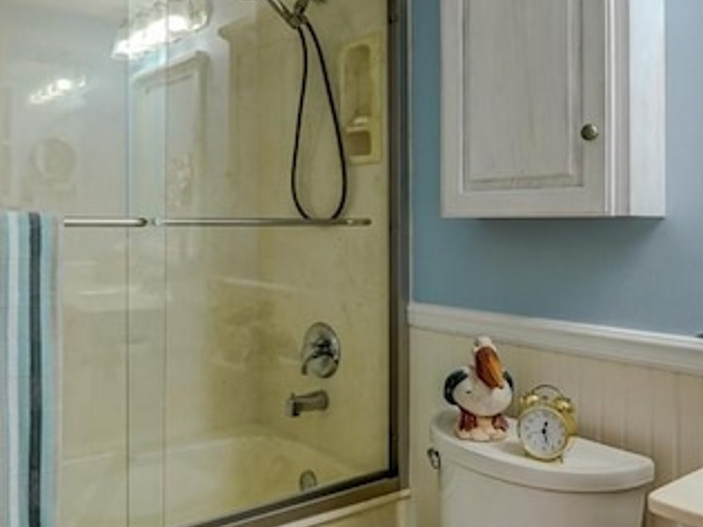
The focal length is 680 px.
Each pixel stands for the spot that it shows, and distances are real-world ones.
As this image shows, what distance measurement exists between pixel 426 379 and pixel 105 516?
87 cm

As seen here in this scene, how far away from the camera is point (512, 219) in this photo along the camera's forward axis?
1.61 metres

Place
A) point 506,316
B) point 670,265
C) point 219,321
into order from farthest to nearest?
1. point 219,321
2. point 506,316
3. point 670,265

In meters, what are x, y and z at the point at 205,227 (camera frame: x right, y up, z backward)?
(-0.41, 0.10, -1.85)

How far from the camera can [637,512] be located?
134 centimetres

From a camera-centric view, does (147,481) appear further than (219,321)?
No

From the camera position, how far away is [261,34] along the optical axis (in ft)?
6.18

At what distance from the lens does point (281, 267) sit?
77.9 inches

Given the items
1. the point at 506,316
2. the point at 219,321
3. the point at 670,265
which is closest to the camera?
the point at 670,265

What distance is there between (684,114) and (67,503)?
1.57 m

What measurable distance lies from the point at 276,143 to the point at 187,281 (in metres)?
0.47

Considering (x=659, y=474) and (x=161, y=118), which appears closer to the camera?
(x=659, y=474)

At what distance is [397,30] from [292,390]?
108 centimetres

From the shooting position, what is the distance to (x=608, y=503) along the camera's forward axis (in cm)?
130

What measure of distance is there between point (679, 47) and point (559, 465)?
0.82 metres

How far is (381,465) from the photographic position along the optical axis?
1940 millimetres

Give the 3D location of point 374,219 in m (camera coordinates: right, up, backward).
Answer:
(0.06, 0.13, -1.90)

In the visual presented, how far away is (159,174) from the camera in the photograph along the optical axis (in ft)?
5.53

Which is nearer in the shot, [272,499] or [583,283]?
[583,283]

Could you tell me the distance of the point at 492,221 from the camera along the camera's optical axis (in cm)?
167

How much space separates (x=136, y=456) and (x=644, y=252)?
125cm

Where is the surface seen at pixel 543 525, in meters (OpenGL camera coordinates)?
(0.34, -0.47, -1.30)

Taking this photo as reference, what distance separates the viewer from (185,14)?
1.69m
